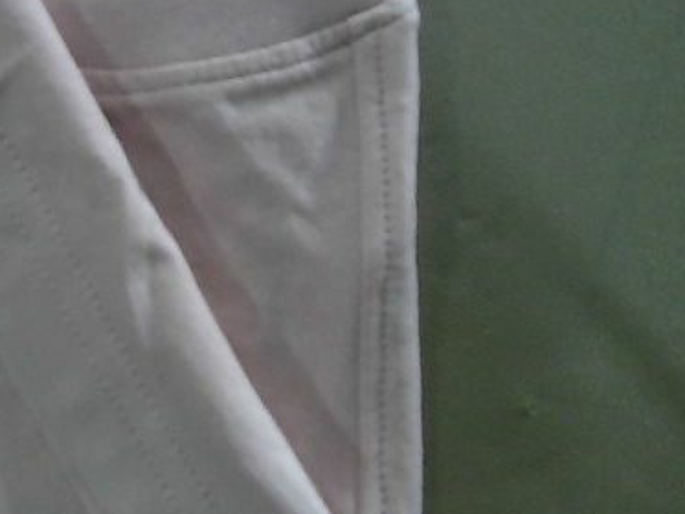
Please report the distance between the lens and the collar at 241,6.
0.153 meters
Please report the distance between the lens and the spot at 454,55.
0.158 meters
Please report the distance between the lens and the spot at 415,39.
0.157 meters
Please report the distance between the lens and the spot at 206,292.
0.156 meters
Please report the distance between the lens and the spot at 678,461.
0.165 meters
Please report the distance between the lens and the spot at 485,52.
0.159 meters
